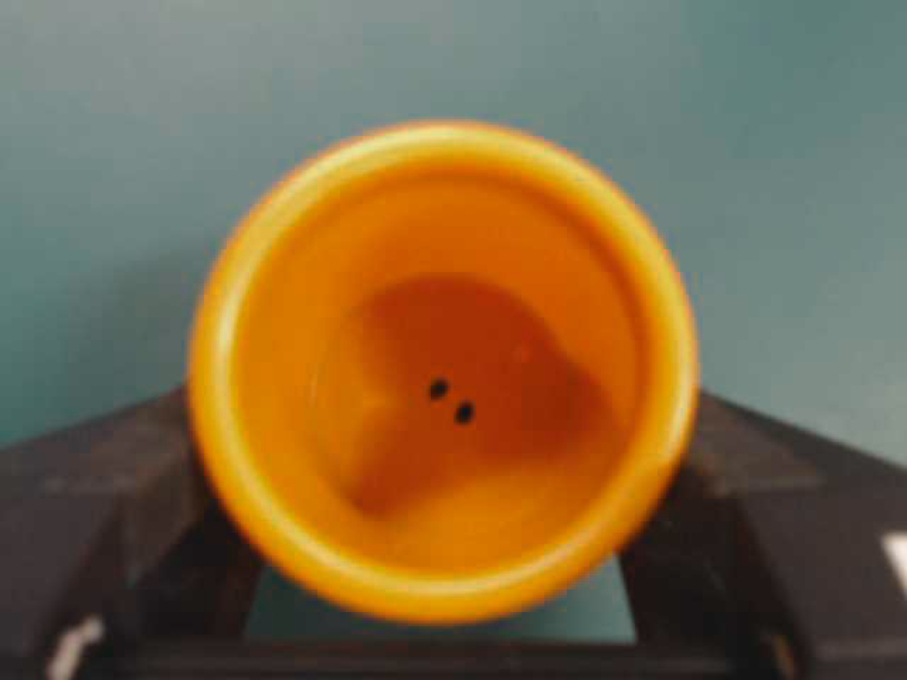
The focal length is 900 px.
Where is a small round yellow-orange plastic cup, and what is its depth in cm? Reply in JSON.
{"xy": [445, 371], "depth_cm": 15.1}
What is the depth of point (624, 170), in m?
0.155
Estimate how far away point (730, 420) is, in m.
0.107
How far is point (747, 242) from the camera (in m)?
0.155
